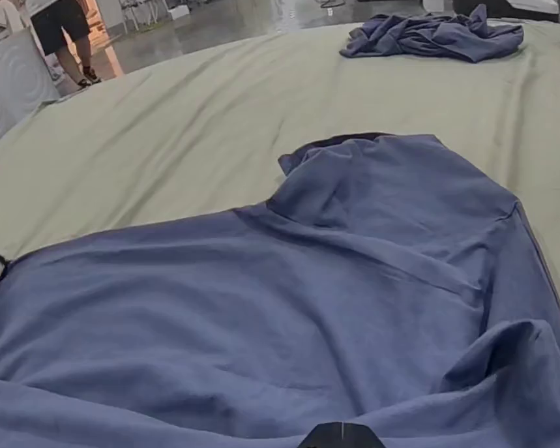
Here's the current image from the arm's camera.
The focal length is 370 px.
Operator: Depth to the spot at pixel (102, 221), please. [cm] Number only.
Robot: 42.2
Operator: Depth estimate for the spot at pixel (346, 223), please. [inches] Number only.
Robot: 11.7
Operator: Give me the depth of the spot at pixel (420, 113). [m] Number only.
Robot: 0.442
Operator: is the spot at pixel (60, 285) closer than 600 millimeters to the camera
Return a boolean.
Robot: True
